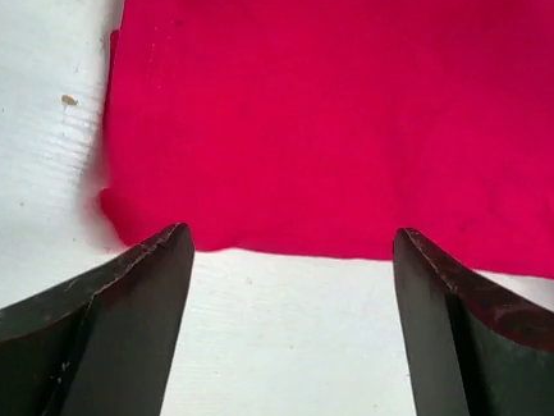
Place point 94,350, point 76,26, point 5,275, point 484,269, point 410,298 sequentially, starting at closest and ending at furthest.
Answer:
point 94,350, point 410,298, point 76,26, point 5,275, point 484,269

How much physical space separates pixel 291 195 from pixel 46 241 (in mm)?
130

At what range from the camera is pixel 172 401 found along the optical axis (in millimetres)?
334

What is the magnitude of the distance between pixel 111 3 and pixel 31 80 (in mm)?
48

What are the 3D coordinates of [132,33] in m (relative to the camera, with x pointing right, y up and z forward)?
(-0.064, 0.078, 0.225)

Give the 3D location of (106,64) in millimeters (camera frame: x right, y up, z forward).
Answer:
(-77, 65, 230)

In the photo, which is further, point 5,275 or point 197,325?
point 197,325

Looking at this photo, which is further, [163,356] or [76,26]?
[76,26]

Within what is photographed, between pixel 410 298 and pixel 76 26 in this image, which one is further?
pixel 76 26

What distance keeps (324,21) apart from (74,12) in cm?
11.9

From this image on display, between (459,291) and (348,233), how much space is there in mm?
233

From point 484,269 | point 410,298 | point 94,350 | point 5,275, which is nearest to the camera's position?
point 94,350

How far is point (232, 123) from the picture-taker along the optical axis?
0.26 meters

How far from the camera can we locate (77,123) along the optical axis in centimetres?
23.7

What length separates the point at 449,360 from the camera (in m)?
0.09

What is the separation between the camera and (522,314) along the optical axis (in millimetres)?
80

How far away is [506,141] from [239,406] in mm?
262

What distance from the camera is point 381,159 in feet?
1.01

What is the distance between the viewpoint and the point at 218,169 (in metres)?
0.27

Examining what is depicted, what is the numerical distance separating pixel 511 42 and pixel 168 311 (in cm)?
28.2

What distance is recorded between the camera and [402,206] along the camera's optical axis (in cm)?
32.9

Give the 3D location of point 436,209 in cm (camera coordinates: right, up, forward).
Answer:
(11.0, -0.1, 33.9)

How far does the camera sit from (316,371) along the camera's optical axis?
0.38 meters
